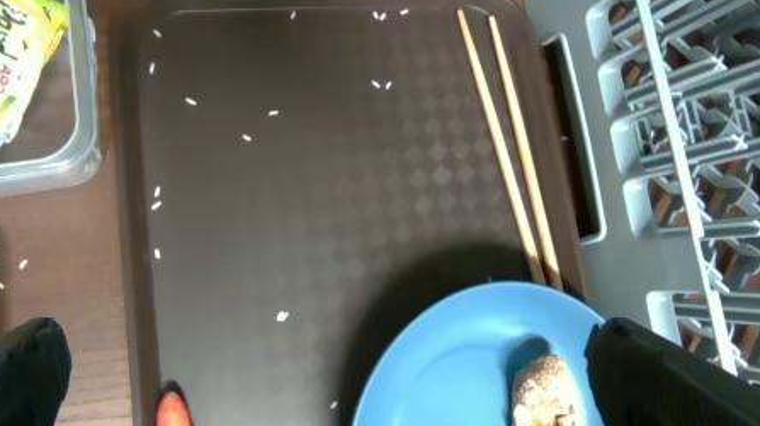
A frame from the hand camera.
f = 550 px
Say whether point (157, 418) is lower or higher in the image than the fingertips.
Lower

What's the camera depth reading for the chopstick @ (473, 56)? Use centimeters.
40.7 cm

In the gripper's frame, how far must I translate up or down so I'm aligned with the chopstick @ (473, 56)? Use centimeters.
4.3 cm down

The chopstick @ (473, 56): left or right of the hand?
Right

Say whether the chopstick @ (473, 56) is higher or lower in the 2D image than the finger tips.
Higher

